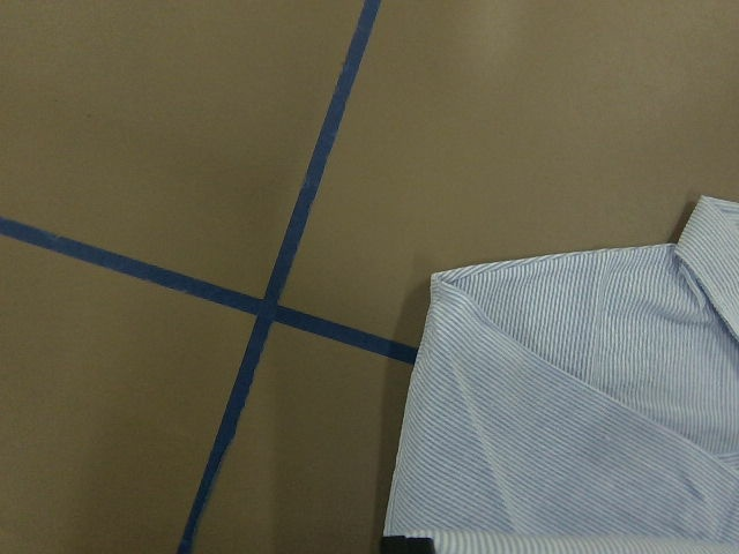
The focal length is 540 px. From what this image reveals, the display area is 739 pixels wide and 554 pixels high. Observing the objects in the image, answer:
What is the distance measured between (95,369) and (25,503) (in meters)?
0.082

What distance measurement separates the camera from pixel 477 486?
301 millimetres

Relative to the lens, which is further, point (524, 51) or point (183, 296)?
point (524, 51)

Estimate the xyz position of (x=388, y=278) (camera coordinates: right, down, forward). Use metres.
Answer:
(0.011, -0.001, 0.326)

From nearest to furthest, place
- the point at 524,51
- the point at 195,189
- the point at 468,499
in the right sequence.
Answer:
the point at 468,499 → the point at 195,189 → the point at 524,51

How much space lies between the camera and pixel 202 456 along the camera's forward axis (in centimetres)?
30.6

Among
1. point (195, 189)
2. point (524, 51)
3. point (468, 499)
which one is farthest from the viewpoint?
point (524, 51)

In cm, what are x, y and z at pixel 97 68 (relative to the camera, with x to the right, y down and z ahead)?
(-16.9, -13.1, 33.1)

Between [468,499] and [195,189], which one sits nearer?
[468,499]

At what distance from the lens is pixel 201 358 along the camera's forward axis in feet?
1.028

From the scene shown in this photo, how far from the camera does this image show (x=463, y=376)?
304 mm

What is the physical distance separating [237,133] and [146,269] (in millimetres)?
99

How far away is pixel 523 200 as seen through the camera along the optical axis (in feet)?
1.108

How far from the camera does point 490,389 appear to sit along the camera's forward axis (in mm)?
309

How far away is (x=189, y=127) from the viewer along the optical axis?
0.330m

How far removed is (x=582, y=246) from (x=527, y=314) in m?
0.057

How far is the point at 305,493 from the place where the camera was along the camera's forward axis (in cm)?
30.7

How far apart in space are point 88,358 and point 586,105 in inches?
13.53

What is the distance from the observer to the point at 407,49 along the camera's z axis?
13.62 inches

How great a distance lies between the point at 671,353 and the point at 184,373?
29.4cm

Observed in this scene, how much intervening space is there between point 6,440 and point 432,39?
0.351 meters

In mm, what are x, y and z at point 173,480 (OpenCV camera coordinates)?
(-111, 114, 304)

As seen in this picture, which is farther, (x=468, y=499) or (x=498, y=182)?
(x=498, y=182)
